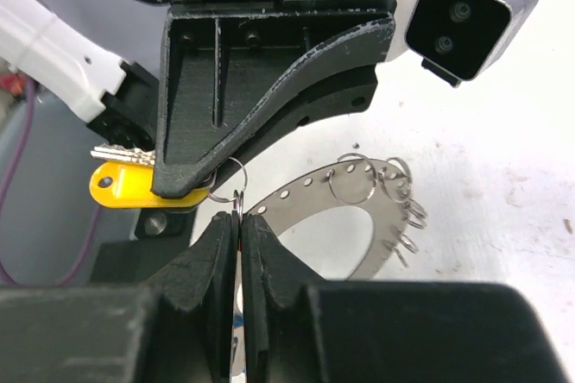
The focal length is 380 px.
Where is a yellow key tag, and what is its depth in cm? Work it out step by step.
Pixel: (121, 180)
Opposite edges: (148, 166), (148, 207)
Span in the image = 207 - 166 = 41 px
Physical span ~ 1.6 cm
Distance = focal length * physical span / span in the image = 380 * 1.6 / 41 = 14.8 cm
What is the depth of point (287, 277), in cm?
8.1
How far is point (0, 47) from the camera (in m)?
0.336
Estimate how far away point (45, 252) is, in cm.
52.4
